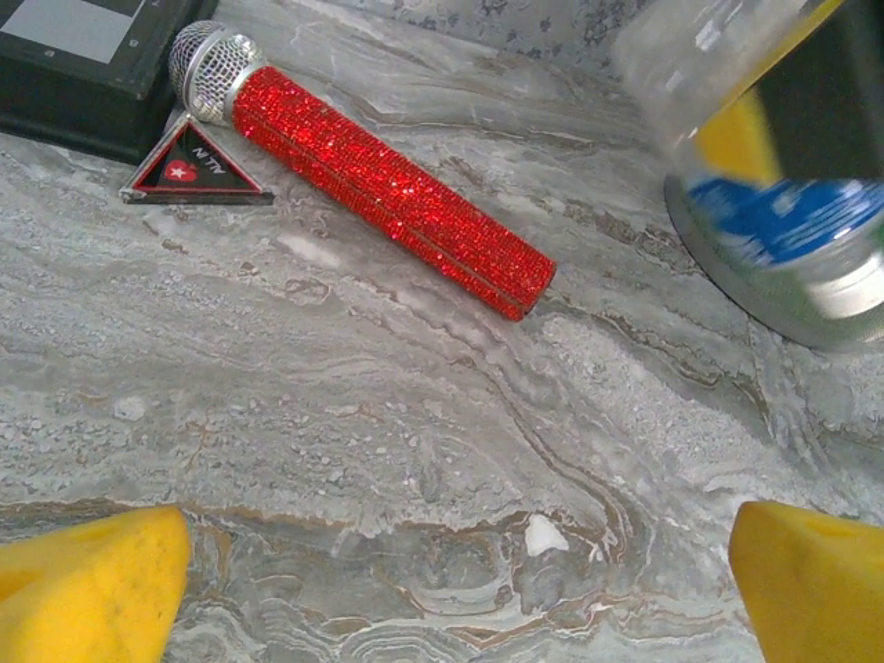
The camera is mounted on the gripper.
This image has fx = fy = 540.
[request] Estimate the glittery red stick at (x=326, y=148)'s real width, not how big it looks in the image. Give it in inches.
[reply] Approximately 1.5in.
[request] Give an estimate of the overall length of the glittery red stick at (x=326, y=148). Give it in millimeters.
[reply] Approximately 183mm.
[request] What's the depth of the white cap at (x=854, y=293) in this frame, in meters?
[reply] Approximately 0.235m.
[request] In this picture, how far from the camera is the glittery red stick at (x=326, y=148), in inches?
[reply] Approximately 10.8in.
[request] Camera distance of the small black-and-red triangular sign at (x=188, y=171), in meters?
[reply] Approximately 0.267m.
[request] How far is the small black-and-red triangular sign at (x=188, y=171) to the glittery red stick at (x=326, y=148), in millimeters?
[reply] Approximately 69mm.
